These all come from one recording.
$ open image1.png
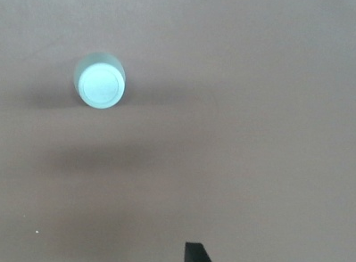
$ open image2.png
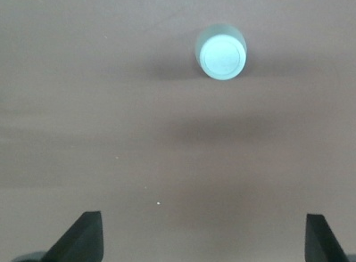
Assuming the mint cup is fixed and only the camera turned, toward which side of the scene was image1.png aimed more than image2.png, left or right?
right
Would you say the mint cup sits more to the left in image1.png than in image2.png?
yes
